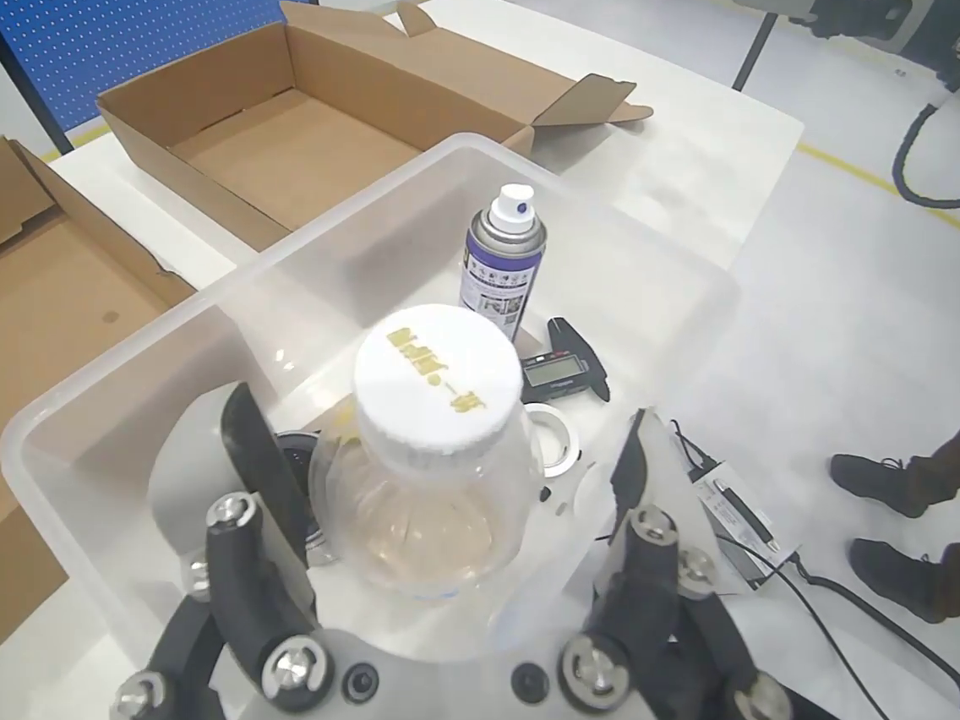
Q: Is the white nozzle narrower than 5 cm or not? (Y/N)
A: Y.
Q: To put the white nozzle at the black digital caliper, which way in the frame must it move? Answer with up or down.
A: down
